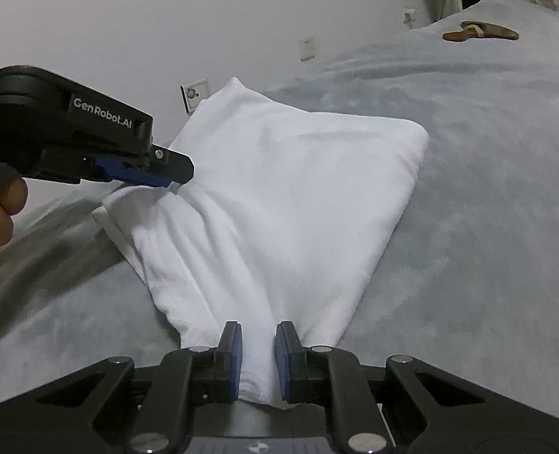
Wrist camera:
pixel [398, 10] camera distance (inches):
65.3
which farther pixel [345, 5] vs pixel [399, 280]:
pixel [345, 5]
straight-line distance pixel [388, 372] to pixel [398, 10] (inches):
81.2
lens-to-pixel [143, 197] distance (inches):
9.0
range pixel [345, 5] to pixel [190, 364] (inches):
65.0
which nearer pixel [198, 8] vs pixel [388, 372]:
pixel [388, 372]
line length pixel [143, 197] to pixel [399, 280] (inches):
6.4
